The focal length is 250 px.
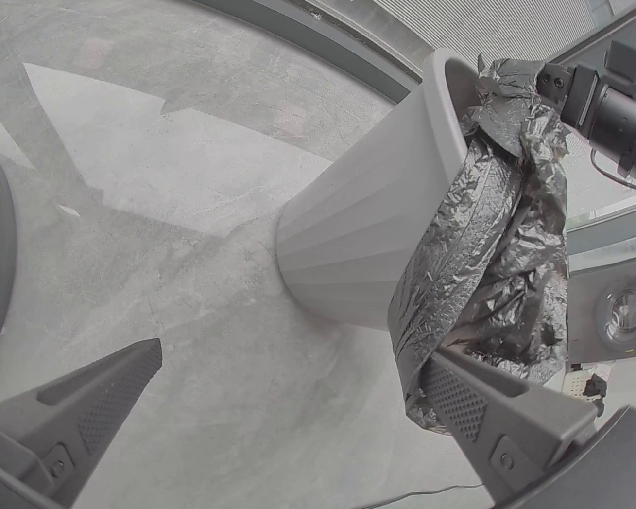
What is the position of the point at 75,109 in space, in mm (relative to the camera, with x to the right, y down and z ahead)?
(-279, -162, 177)

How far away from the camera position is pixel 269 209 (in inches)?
12.06

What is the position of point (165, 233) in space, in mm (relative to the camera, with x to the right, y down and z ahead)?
(-158, -19, 233)

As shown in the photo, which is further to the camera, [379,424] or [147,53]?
[379,424]

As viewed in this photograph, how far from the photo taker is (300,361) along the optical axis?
30.0 centimetres

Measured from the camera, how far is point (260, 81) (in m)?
0.33

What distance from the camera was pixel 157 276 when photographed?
224 mm

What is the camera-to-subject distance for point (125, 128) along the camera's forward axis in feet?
0.70

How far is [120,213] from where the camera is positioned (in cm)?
20.7

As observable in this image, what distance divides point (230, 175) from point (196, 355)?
209mm

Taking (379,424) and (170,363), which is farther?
(379,424)

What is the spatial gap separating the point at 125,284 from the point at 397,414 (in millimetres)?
431

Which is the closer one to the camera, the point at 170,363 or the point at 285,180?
the point at 170,363

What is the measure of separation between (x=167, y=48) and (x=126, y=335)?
38.4 cm

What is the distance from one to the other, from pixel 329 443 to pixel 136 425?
238 millimetres

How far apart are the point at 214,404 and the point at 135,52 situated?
46.0 centimetres

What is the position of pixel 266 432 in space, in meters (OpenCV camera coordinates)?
(-0.053, 0.210, 0.263)

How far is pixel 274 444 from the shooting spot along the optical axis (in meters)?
0.27

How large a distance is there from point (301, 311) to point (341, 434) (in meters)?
0.19

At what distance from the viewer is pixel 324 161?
1.216 ft

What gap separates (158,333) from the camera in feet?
0.71
